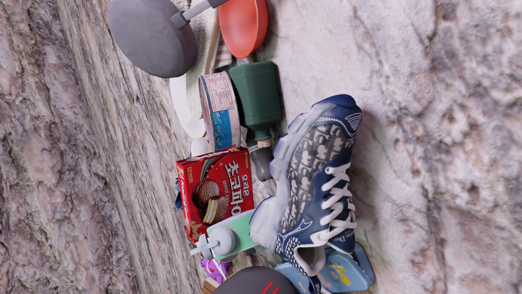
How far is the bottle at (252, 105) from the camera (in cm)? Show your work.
Edges: (250, 63), (266, 139)
Physical size across the view ≈ 12.3 cm
Size in the image = √((266 − 250)² + (139 − 63)²) = 78 px
Focal length ≈ 370 px
Depth = focal length × physical size ÷ size in the image = 370 × 12.3 ÷ 78 = 58.3 cm
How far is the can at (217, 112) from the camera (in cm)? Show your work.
Edges: (212, 73), (227, 149)
Physical size across the view ≈ 12.9 cm
Size in the image = √((227 − 212)² + (149 − 73)²) = 77 px
Depth = focal length × physical size ÷ size in the image = 370 × 12.9 ÷ 77 = 62.0 cm
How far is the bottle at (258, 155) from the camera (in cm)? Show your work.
Edges: (249, 128), (265, 181)
Physical size across the view ≈ 9.4 cm
Size in the image = √((265 − 249)² + (181 − 128)²) = 55 px
Depth = focal length × physical size ÷ size in the image = 370 × 9.4 ÷ 55 = 63.2 cm
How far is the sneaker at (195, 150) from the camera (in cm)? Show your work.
Edges: (205, 138), (175, 206)
Physical size across the view ≈ 18.3 cm
Size in the image = √((205 − 175)² + (206 − 138)²) = 74 px
Depth = focal length × physical size ÷ size in the image = 370 × 18.3 ÷ 74 = 91.5 cm
